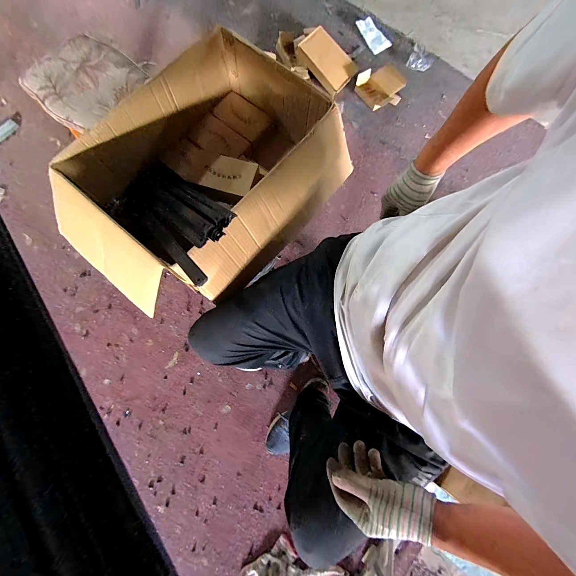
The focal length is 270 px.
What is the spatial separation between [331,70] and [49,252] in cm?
145.2

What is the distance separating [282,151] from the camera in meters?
0.724

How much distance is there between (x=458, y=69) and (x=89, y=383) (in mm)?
2139

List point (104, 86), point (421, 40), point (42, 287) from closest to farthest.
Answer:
point (104, 86)
point (42, 287)
point (421, 40)

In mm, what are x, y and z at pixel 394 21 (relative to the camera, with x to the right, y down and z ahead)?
(552, -1380, 1388)

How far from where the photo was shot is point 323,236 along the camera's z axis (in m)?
1.135

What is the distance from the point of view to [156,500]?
0.862 meters

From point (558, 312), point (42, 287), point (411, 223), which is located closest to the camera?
point (558, 312)

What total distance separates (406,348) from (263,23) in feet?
5.839

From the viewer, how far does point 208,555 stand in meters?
0.840

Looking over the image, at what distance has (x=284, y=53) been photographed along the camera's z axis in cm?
128.3

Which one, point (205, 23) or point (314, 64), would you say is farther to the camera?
point (205, 23)

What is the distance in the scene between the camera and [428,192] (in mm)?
456

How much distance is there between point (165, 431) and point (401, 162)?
144.1cm

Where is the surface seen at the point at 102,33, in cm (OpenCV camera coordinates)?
(-95.4, -130.7, 138.0)

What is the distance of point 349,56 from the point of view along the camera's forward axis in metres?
1.318

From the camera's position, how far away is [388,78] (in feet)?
4.239

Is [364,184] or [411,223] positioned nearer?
[411,223]

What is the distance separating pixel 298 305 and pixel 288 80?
0.507 metres

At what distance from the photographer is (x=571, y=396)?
15.3cm

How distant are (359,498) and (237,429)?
2.089 feet

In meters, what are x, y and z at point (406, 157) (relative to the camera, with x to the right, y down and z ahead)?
(0.543, -0.598, 1.226)

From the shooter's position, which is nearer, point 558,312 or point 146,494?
point 558,312
